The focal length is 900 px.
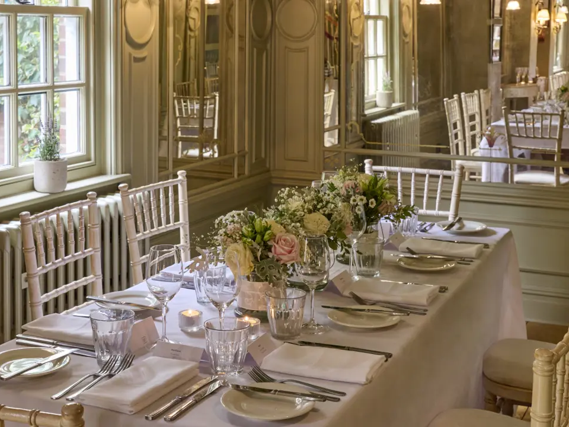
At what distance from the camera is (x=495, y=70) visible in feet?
16.5

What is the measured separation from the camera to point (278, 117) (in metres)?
5.49

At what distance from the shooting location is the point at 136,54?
13.5 ft

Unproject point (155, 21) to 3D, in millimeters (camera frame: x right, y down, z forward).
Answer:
(-615, -918, 4262)

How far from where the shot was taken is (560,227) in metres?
4.94

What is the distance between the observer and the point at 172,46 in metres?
4.43

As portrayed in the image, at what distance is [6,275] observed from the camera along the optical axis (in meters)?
3.33

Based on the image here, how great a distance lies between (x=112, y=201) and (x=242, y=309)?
5.20 ft

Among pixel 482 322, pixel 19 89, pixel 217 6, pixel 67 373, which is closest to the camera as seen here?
pixel 67 373

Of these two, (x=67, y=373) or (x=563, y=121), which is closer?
(x=67, y=373)

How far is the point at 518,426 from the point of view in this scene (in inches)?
94.7

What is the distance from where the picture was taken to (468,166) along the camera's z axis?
516 centimetres

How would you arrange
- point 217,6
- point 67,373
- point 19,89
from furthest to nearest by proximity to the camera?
point 217,6, point 19,89, point 67,373

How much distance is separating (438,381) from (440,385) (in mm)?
27

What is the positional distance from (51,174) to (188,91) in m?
1.15

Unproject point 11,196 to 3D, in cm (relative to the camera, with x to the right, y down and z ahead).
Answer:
(-112, -7, 363)

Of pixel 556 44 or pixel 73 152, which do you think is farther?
pixel 556 44

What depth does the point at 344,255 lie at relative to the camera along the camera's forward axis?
10.1 ft

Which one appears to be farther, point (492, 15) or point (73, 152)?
point (492, 15)

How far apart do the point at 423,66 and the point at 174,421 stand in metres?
3.83

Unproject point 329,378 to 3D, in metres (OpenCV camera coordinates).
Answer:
(0.10, 0.36, 1.98)

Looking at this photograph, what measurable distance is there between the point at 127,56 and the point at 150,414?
2597 mm

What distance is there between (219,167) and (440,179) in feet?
4.47
